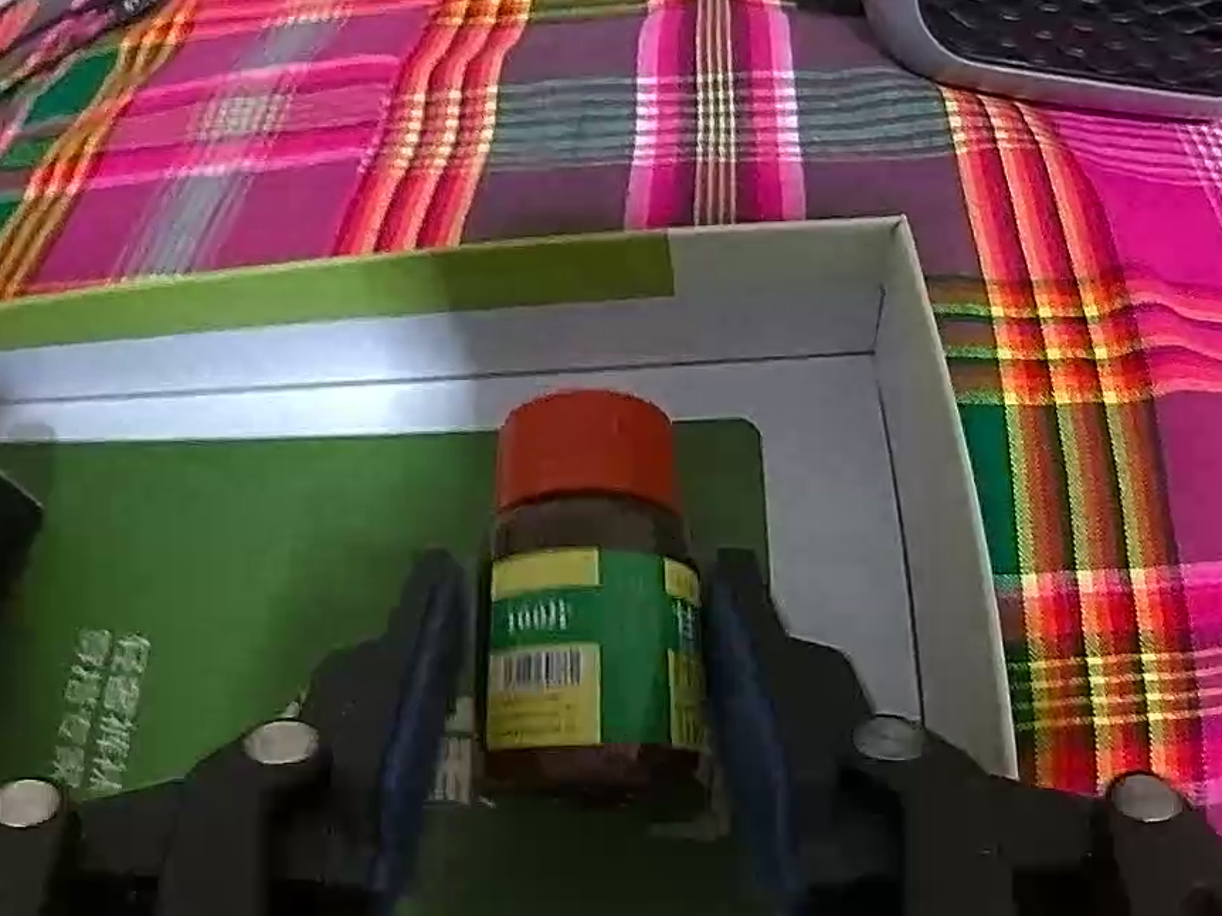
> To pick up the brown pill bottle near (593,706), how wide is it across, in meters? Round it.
Around 0.03 meters.
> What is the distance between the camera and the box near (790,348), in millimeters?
Around 150 millimeters.
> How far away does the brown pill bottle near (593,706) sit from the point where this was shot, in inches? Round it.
Around 4 inches.
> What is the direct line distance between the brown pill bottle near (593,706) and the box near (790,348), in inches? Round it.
Around 3 inches.
